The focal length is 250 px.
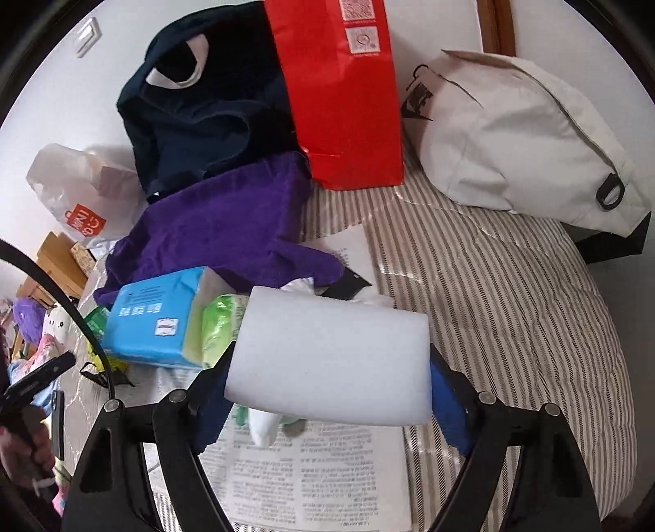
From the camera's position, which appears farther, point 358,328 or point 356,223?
point 356,223

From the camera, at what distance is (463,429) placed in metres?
0.061

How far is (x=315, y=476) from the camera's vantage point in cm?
13.5

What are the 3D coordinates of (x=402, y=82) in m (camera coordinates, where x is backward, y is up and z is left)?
(-0.347, 0.361, -0.128)

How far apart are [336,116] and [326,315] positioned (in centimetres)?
21.8

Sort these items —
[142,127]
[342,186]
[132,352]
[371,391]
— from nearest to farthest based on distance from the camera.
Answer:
[371,391], [132,352], [342,186], [142,127]

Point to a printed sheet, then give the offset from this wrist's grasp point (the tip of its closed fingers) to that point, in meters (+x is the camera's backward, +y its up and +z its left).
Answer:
[311, 475], offset (-0.007, -0.101, 0.016)

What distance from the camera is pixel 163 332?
0.169m

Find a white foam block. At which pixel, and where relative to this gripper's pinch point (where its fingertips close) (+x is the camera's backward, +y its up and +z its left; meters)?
[332,360], offset (0.040, 0.006, 0.001)

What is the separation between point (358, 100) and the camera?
0.202m

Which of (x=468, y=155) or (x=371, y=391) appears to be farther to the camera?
(x=468, y=155)

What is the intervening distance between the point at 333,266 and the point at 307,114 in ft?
0.534

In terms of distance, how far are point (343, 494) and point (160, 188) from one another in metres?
0.499

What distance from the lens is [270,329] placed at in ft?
0.309

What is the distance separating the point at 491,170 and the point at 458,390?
0.210 meters

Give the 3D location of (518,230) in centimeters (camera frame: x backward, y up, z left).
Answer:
(-21.5, 5.2, -20.0)

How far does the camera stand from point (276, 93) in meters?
0.306

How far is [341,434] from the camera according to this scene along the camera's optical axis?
152 millimetres

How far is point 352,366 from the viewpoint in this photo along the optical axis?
0.291 ft
